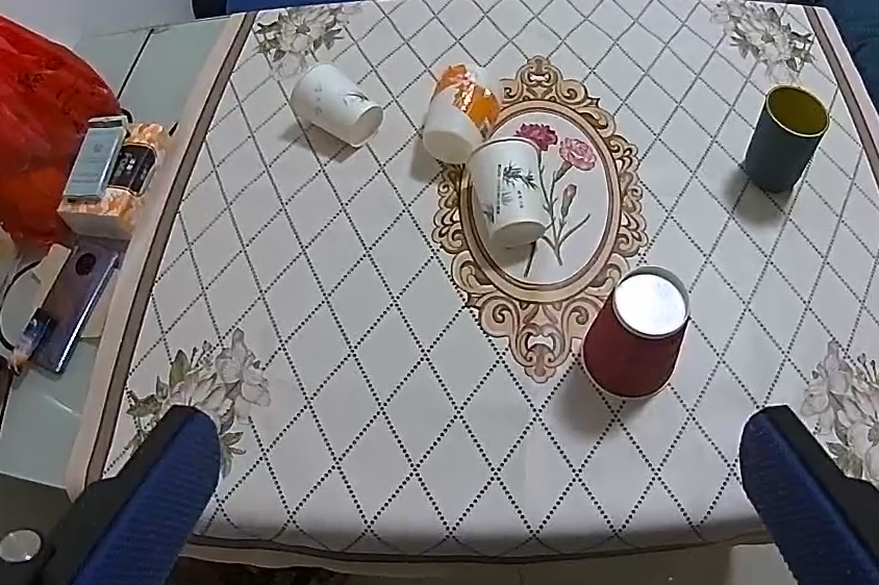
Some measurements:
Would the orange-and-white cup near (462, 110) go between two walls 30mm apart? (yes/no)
no
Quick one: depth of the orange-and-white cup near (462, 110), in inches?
25.0in
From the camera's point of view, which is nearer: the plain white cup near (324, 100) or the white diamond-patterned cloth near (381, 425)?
the white diamond-patterned cloth
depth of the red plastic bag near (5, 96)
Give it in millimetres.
573mm
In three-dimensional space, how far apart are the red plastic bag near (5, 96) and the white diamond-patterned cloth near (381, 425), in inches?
21.9in
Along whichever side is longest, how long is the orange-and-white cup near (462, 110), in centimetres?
9.9cm
